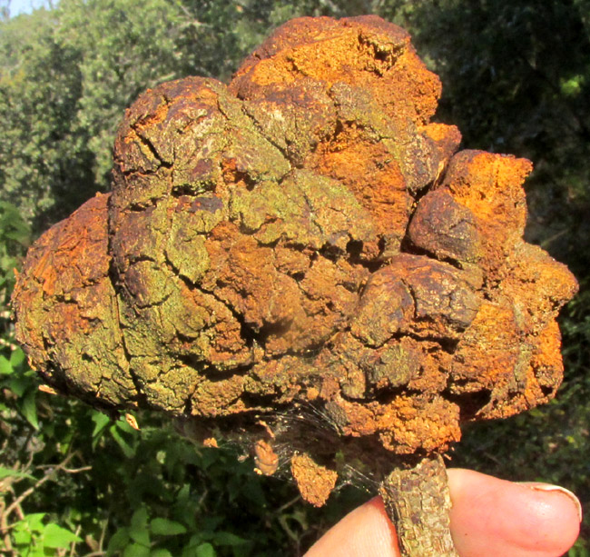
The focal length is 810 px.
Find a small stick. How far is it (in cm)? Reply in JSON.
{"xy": [420, 509], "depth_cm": 21.4}
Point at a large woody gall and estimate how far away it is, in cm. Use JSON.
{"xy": [304, 271], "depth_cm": 19.3}
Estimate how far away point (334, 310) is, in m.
0.197
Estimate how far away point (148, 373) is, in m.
0.194
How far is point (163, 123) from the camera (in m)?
0.190
